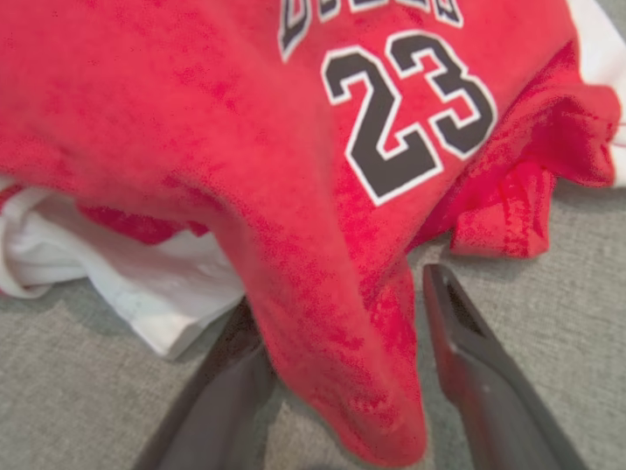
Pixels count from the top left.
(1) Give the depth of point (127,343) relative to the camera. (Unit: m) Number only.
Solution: 0.108
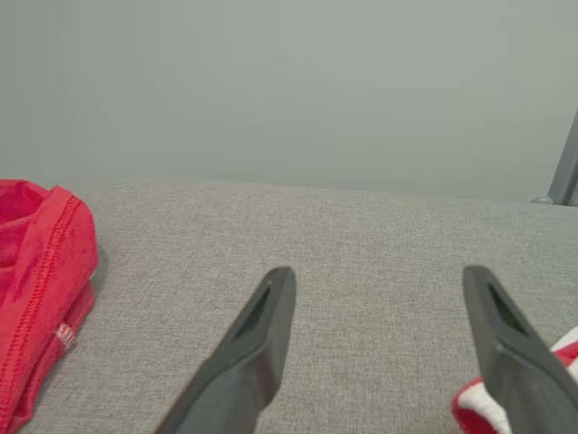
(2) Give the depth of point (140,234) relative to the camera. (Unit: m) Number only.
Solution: 0.317
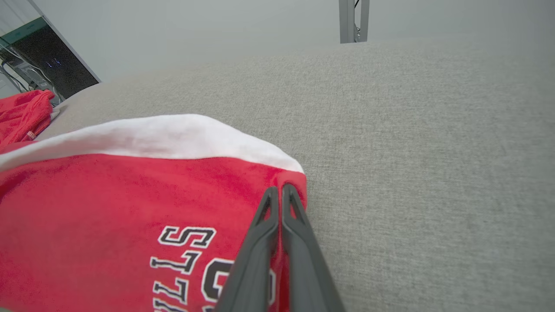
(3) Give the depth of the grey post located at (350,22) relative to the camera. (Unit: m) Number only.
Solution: 0.512
